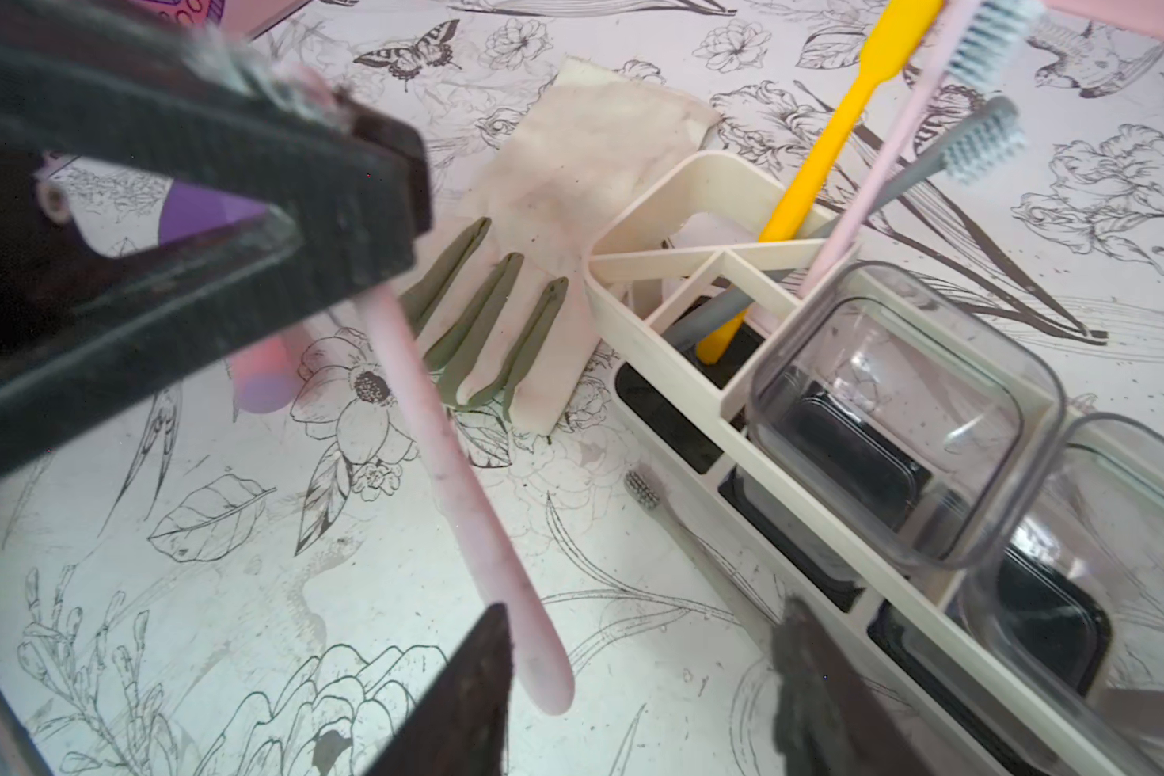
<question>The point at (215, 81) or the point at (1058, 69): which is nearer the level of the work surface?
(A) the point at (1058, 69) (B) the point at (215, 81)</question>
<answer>A</answer>
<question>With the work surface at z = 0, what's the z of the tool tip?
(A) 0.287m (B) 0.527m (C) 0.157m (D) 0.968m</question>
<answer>C</answer>
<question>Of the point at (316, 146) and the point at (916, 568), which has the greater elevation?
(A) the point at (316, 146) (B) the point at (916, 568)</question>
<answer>A</answer>
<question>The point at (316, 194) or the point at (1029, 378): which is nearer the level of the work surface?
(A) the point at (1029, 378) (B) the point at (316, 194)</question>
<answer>A</answer>
